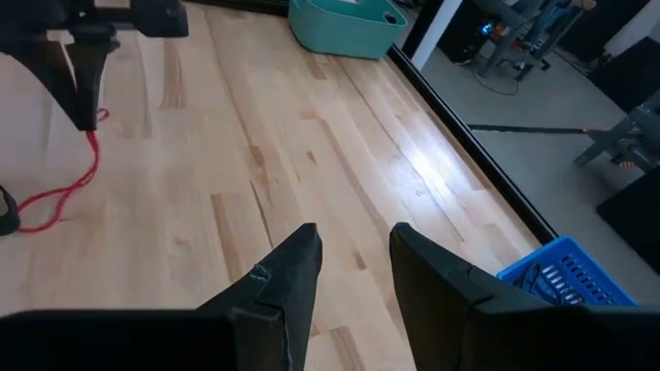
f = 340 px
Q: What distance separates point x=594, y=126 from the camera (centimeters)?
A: About 326.8 centimeters
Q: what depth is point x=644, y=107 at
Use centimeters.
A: About 225.0 centimeters
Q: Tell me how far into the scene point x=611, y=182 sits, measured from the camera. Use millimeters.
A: About 2578 millimeters
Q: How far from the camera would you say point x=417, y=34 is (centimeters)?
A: About 185.5 centimeters
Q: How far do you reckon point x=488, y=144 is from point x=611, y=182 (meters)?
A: About 1.123 meters
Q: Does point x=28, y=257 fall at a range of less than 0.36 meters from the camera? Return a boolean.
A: True
